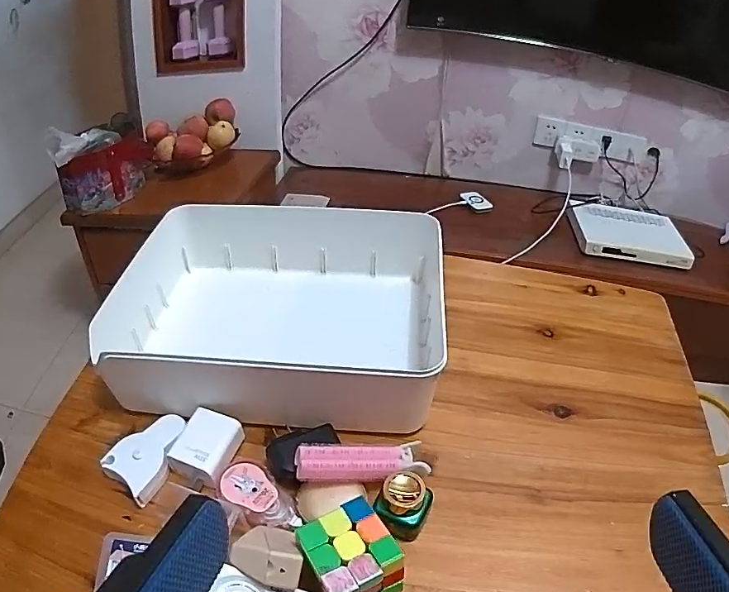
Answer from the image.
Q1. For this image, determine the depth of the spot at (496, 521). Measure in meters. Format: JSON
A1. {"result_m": 0.359}

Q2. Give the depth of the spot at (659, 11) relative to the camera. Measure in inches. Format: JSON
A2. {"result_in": 39.6}

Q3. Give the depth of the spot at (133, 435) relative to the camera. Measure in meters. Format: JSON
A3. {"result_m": 0.400}

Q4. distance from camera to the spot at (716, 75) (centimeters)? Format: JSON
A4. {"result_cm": 105.7}

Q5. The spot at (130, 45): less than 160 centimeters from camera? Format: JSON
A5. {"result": false}

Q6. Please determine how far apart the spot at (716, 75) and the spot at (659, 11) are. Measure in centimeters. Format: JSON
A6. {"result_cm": 24.6}

